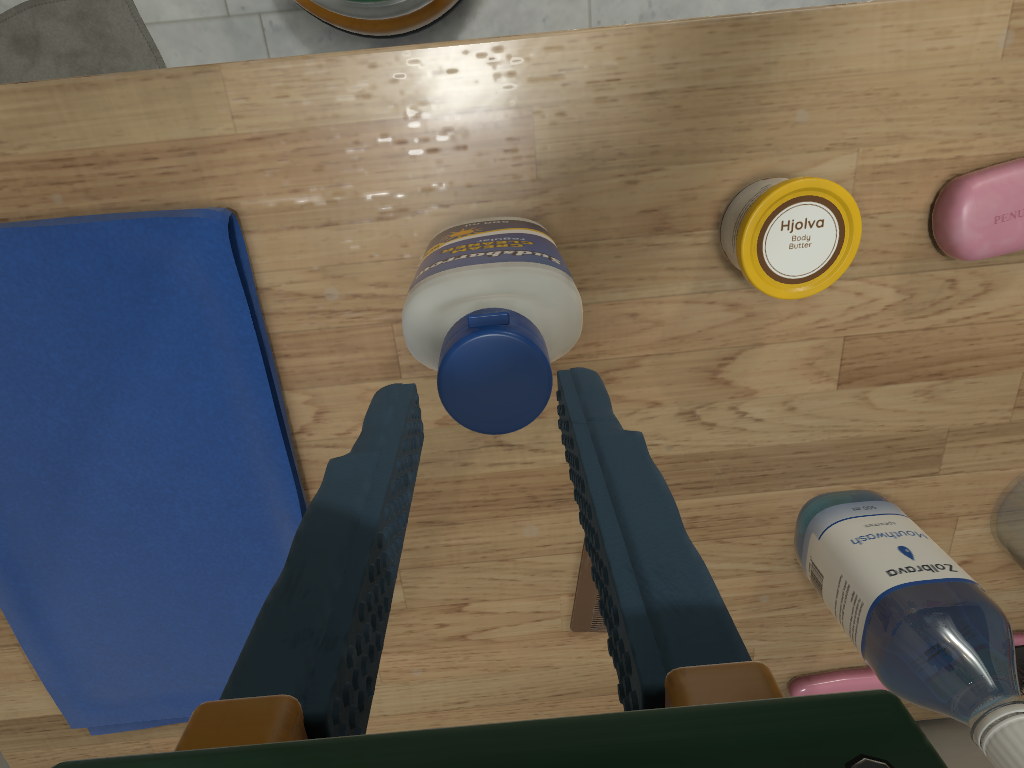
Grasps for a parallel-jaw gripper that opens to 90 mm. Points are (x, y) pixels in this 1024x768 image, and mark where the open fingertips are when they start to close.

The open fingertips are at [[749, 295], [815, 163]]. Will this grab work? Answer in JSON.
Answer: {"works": true}

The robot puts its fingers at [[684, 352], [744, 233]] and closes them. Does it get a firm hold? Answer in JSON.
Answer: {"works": false, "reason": "finger_hits_object"}

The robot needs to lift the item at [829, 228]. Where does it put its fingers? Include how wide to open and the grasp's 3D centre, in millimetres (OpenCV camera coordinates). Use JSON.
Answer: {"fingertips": [[741, 296], [815, 159]], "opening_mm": 90, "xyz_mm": [165, -95, 386]}

